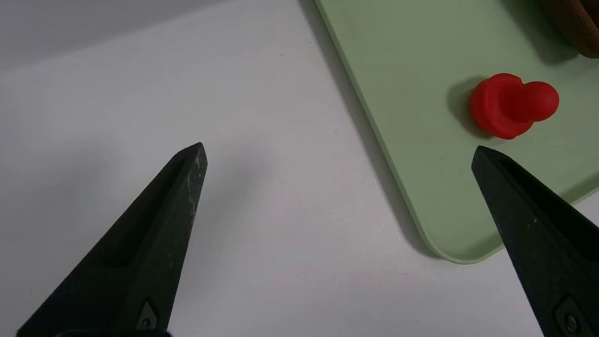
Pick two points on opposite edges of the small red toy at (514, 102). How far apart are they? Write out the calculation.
Physical size ≈ 4.2 cm
Edge pixels: (505, 138), (520, 79)
Size in pixels = √((520 - 505)² + (138 - 79)²) = 61 px
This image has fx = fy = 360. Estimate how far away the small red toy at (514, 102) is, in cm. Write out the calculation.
Depth = focal length × physical size / size in pixels = 360 × 4.2 / 61 = 24.8 cm
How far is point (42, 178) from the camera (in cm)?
20.1
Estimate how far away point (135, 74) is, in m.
0.218
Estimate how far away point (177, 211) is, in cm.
9.4
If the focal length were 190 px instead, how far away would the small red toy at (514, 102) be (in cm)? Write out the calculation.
Depth = focal length × physical size / size in pixels = 190 × 4.2 / 61 = 13.1 cm
